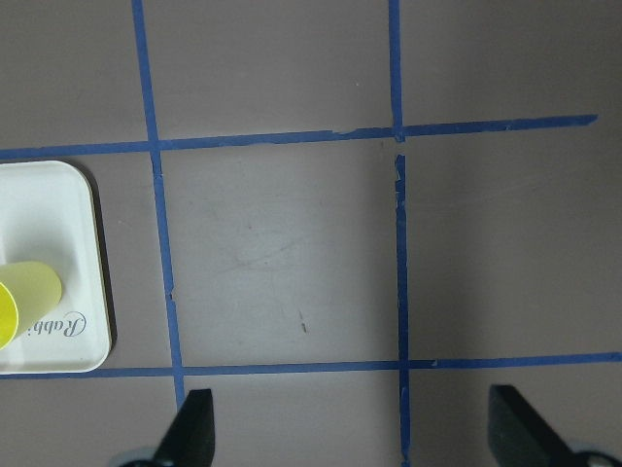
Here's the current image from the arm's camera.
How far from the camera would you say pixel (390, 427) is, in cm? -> Depth: 48.7 centimeters.
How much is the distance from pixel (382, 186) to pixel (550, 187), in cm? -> 16.2 centimeters
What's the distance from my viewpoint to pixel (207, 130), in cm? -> About 43.9 centimeters.
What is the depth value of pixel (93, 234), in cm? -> It's about 45.8 centimeters away.
